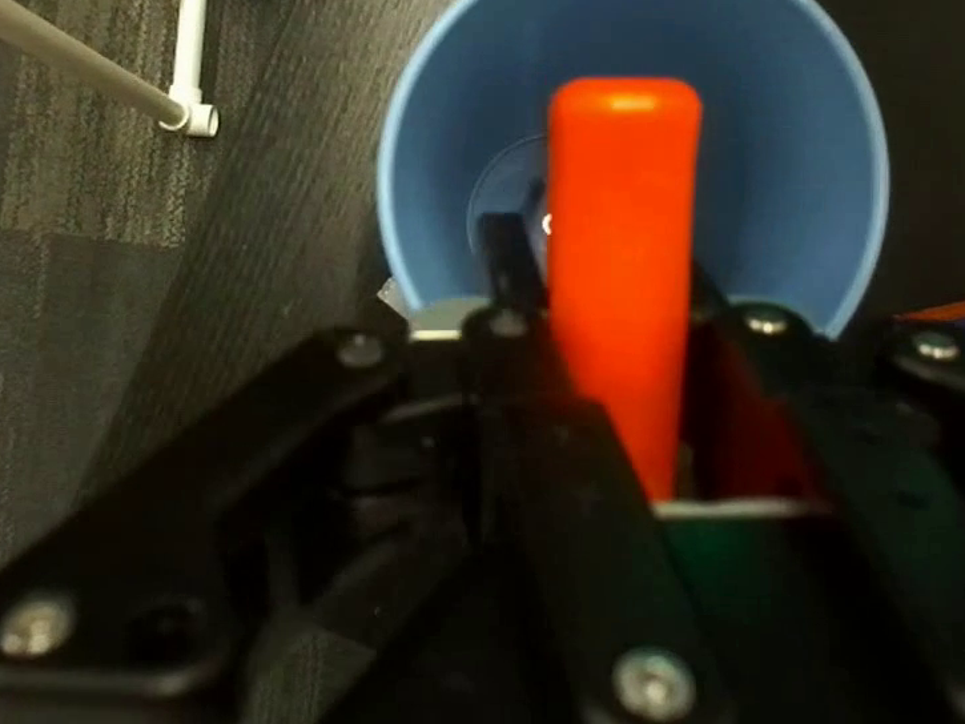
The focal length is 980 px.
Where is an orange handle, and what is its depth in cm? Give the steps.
Location: (623, 120)
Opposite edges: (549, 282), (688, 291)
Size in pixels = sqrt((688 - 549)**2 + (291 - 282)**2) = 139 px
Physical size ~ 1.9 cm
Distance = focal length * physical size / size in pixels = 980 * 1.9 / 139 = 13.4 cm
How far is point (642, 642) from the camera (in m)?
0.069
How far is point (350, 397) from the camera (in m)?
0.109
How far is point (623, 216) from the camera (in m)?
0.135
